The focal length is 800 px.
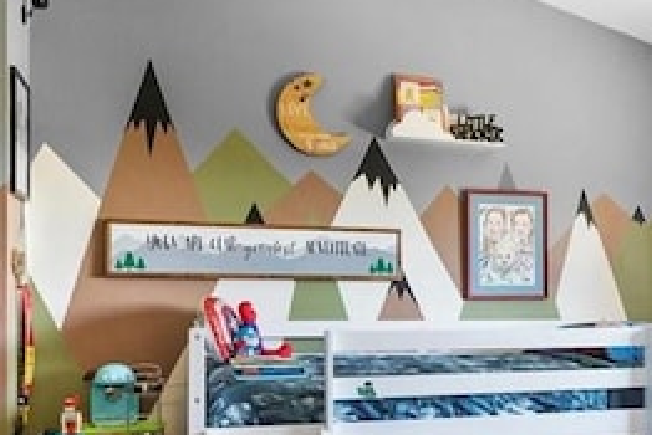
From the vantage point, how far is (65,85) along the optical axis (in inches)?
140

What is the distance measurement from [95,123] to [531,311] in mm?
2084

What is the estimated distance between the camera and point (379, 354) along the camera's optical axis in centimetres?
294

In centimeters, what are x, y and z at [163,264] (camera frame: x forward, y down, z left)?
(352, 21, 65)

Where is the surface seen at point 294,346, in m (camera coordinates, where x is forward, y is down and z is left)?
(3.55, 0.57, 0.12)

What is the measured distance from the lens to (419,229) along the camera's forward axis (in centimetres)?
372

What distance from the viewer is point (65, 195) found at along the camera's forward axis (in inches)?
138

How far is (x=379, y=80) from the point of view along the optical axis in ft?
12.3

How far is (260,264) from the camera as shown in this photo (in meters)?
3.58

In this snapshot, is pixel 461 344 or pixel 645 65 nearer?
pixel 461 344

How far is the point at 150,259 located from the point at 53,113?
2.26ft

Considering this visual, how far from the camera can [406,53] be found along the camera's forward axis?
12.4ft

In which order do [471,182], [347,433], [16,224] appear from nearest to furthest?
[347,433] < [16,224] < [471,182]

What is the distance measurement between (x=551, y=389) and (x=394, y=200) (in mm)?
1331

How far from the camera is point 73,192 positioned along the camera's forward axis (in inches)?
138

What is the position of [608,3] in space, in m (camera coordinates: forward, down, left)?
(3.70, -1.00, -1.33)

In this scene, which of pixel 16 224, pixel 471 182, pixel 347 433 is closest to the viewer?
pixel 347 433

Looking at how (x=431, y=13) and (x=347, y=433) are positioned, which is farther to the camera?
(x=431, y=13)

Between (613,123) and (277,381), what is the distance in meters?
2.24

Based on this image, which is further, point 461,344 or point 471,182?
point 471,182

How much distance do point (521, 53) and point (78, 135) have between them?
200 centimetres

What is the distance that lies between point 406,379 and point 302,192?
1.29 meters

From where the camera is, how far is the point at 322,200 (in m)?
3.66
